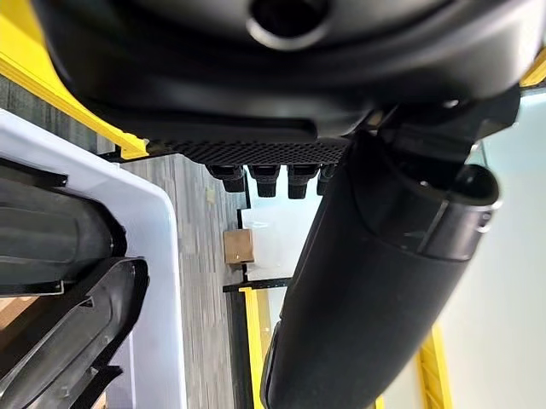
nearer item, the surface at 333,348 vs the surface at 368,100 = surface at 368,100
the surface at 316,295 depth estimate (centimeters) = 7
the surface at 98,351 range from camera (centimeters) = 31
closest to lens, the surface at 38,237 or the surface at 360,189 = surface at 360,189
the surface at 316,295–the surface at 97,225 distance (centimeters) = 36
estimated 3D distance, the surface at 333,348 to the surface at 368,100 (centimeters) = 6
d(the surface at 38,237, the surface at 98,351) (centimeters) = 15
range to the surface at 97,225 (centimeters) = 33
